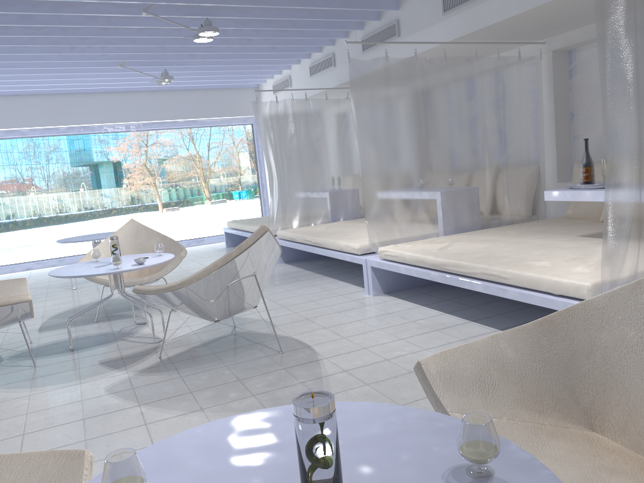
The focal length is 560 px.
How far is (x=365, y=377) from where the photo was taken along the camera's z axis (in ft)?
9.10

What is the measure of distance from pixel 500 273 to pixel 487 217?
1.97m

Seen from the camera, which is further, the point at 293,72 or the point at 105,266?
the point at 293,72

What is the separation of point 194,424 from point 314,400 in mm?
1801

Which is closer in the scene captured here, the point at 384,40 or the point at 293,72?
the point at 384,40

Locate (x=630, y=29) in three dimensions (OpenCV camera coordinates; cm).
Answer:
(128, -88, 232)

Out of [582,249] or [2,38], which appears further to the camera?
[2,38]

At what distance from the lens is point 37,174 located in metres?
9.45

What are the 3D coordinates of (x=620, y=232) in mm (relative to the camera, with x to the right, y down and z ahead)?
(1311, -40, 2450)

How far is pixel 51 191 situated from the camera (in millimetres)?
9559

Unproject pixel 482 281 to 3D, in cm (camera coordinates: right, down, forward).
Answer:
(94, 23, 326)

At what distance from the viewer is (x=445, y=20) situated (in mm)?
4716

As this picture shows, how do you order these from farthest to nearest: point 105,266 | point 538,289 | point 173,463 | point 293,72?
point 293,72 > point 105,266 > point 538,289 > point 173,463

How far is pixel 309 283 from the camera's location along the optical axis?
5191 millimetres

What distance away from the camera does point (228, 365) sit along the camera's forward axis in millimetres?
3137

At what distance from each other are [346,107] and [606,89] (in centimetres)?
454

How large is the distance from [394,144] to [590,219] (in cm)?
179

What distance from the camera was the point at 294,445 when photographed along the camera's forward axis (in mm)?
1050

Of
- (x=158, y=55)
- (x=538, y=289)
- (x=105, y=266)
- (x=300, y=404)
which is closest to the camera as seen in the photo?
(x=300, y=404)

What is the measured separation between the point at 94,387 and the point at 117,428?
2.06 feet

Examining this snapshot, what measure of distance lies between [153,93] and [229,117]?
1247 millimetres

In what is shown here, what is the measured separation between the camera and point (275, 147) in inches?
249

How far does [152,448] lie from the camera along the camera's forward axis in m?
1.09
